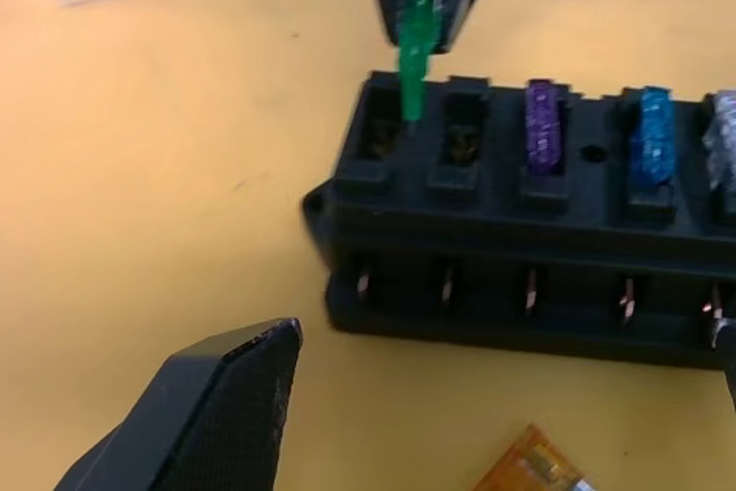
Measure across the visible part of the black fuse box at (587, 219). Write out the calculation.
Real size ≈ 4.9 cm
Edge pixels: (577, 354), (596, 99)
Size in the image = sqrt((596 - 577)^2 + (354 - 99)^2) = 256 px
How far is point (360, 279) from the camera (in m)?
0.114
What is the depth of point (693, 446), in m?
0.107
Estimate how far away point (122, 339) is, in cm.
12.2
